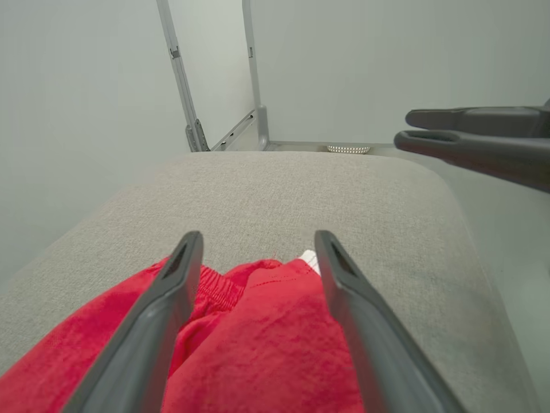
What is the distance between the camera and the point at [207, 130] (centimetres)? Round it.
116 centimetres

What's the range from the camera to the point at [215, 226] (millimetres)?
338 millimetres

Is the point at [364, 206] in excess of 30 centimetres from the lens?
Yes

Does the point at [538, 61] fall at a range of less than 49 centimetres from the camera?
No

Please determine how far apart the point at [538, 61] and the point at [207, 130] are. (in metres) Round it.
1.06 metres

